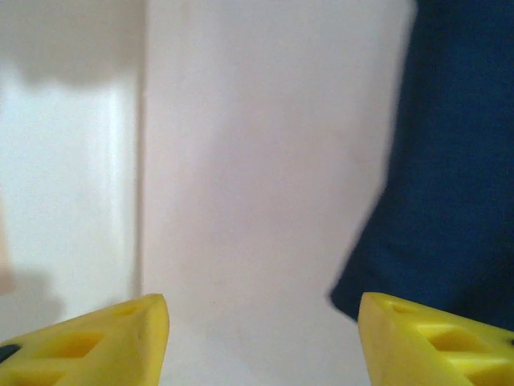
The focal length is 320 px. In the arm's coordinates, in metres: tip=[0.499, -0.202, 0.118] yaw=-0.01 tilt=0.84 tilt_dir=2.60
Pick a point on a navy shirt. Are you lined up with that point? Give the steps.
Navy shirt: at (450, 161)
Going straight down, the gripper lands at: (383, 253)
Error right in the picture ≈ 0.027 m
Error up in the picture ≈ 0.044 m
Picture right, in the arm's axes = (cos(yaw), sin(yaw)) = (cos(-0.01), sin(-0.01)) = (1.000, -0.010)
Picture up, in the arm's axes = (-sin(yaw), cos(yaw)) = (0.010, 1.000)
Move = error right · picture right + error up · picture up = 0.027 · (1.000, -0.010) + 0.044 · (0.010, 1.000) = (0.027, 0.044) m
New position = tip + move = (0.499, -0.202) + (0.027, 0.044) = (0.526, -0.158) m
Distance to move = √(0.027² + 0.044²) = 0.052 m
Lined up (within 0.02 m)? 0.052 ≥ 0.02, so no
